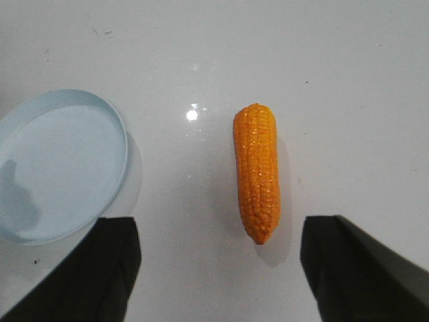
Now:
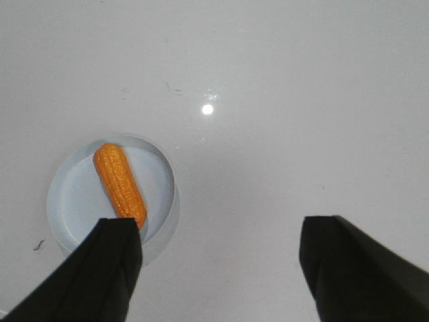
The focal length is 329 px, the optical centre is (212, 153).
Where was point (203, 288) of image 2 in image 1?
[188, 238]
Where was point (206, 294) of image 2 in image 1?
[193, 244]
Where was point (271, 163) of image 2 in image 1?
[237, 74]
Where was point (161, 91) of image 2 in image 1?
[90, 39]
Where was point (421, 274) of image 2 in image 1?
on the gripper
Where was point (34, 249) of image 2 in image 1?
out of view
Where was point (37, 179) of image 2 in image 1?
out of view
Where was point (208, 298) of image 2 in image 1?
[198, 249]
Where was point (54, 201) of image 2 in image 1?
out of view
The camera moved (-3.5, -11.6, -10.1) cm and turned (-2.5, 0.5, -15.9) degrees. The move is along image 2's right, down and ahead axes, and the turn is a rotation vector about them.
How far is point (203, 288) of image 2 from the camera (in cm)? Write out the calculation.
Match in image 1: (188, 238)
Lens distortion: small
Corrected for the turn = (188, 238) rotated by (2.5, -0.5, 15.9) degrees = (165, 213)
Disparity in y = 213 - 288 = -75 px
Pixels from centre = 213 - 153 = 60 px
Depth = (focal length * move down - pixels from centre * move ahead) / disparity = (329 * (-11.6) - 60 * (-10.1)) / (-75) = (-3816.4 - (-606)) / (-75) = -3210.4 / (-75) = 42.8 cm
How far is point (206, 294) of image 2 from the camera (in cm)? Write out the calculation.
Match in image 1: (193, 244)
Lens distortion: small
Corrected for the turn = (193, 244) rotated by (2.5, -0.5, 15.9) degrees = (168, 220)
Disparity in y = 220 - 294 = -74 px
Pixels from centre = 220 - 153 = 67 px
Depth = (focal length * move down - pixels from centre * move ahead) / disparity = (329 * (-11.6) - 67 * (-10.1)) / (-74) = (-3816.4 - (-676.7)) / (-74) = -3139.7 / (-74) = 42.4 cm
